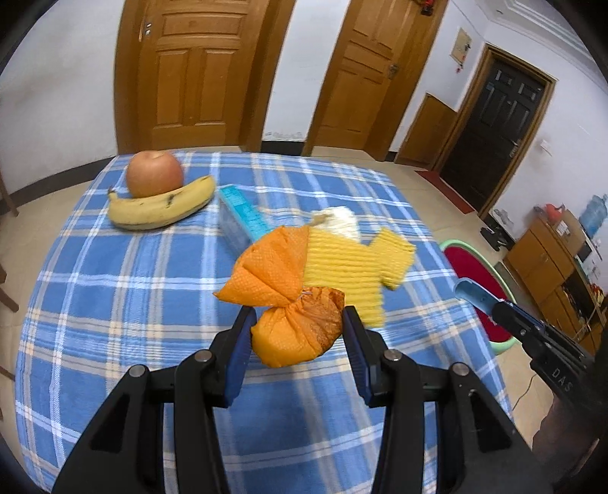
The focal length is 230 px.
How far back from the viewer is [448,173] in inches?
96.69

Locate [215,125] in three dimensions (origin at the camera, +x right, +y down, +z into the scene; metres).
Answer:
(-0.622, -0.911, 1.435)

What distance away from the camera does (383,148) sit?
6.838 ft

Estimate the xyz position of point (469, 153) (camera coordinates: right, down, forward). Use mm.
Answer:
(2061, -1204, 2135)

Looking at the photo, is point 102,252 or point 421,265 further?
point 421,265

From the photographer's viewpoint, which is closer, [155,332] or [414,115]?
[155,332]

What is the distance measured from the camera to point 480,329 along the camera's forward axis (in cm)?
23.6

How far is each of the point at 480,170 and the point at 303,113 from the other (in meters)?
2.20

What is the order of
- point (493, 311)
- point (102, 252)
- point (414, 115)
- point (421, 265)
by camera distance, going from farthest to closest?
1. point (414, 115)
2. point (421, 265)
3. point (102, 252)
4. point (493, 311)

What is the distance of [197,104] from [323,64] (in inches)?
35.63

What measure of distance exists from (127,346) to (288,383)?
133 mm

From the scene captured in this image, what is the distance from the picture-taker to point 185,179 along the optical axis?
29.4cm

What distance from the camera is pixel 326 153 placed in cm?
191.9

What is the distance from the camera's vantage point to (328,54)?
1.15 metres

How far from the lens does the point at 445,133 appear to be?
2.20 metres

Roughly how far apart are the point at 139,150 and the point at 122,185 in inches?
58.97

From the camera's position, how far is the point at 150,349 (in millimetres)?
144
